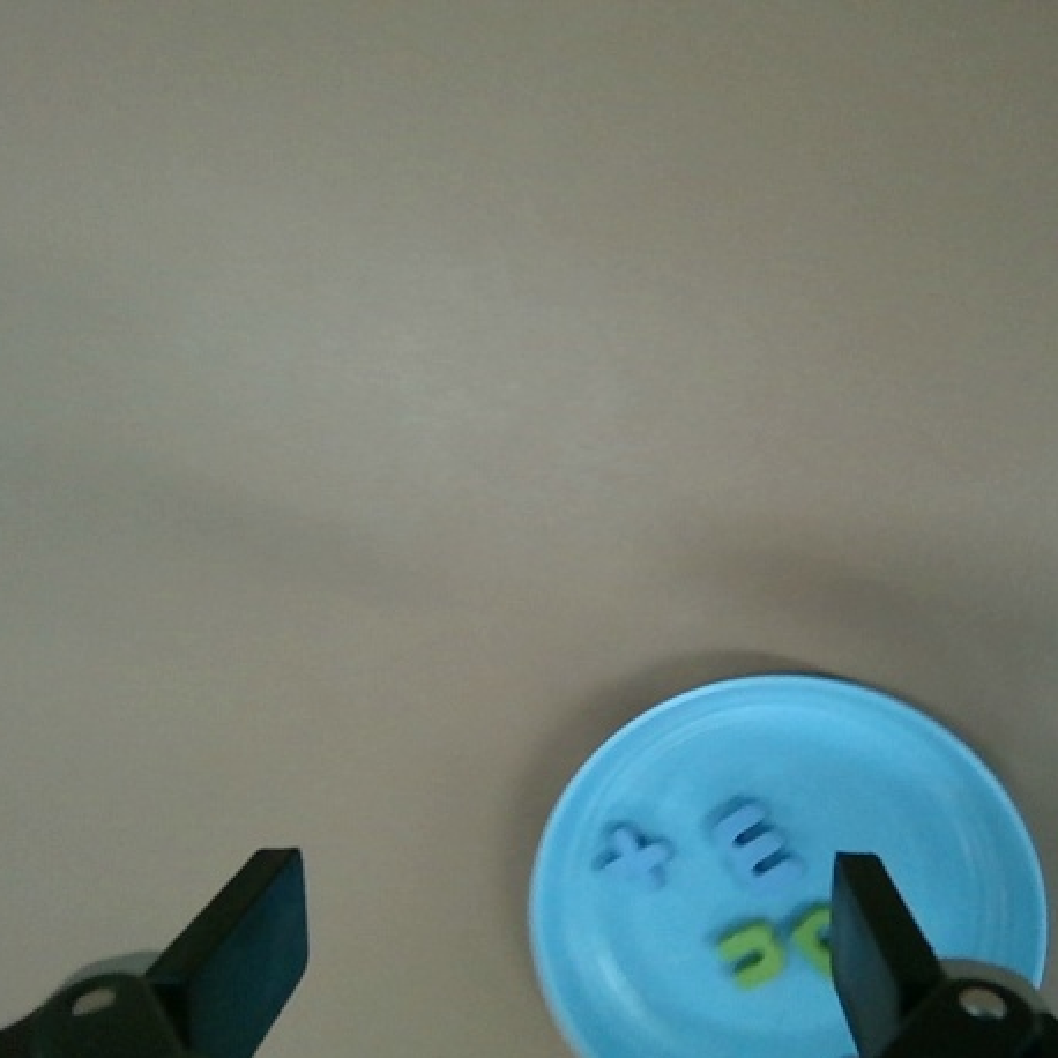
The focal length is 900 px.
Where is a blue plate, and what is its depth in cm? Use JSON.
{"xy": [691, 842], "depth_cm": 37.2}
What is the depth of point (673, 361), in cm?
36.3
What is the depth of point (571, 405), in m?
0.369
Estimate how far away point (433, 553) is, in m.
0.381
